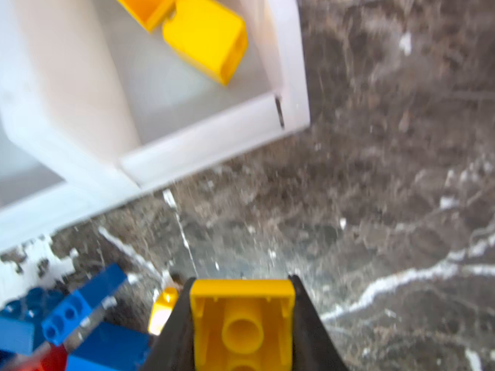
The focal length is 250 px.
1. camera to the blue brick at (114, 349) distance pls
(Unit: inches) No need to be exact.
7
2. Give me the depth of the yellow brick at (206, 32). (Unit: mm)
143
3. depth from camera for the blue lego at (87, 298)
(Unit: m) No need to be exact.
0.15
